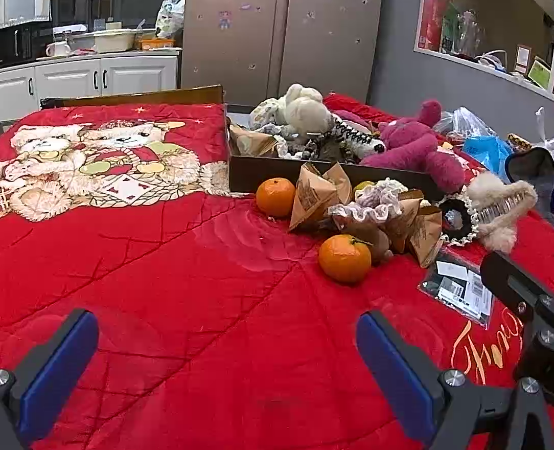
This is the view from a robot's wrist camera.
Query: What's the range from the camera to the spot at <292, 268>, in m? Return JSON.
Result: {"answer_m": 0.238}
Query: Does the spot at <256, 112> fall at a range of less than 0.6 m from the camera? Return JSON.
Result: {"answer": true}
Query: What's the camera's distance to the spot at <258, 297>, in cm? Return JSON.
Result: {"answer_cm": 20.6}
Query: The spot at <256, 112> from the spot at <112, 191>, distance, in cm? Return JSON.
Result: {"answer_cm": 23.1}
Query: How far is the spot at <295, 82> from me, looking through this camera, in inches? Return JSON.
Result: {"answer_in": 52.5}
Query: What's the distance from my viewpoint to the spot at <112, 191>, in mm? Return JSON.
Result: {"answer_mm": 280}
